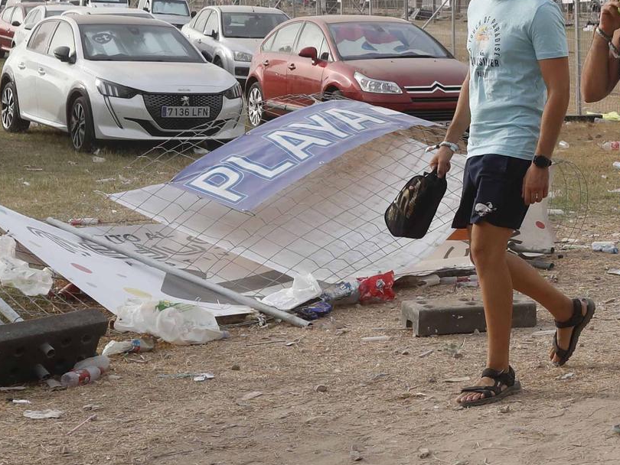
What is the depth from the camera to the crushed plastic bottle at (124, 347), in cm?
586.5
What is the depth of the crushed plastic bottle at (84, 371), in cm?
538.3
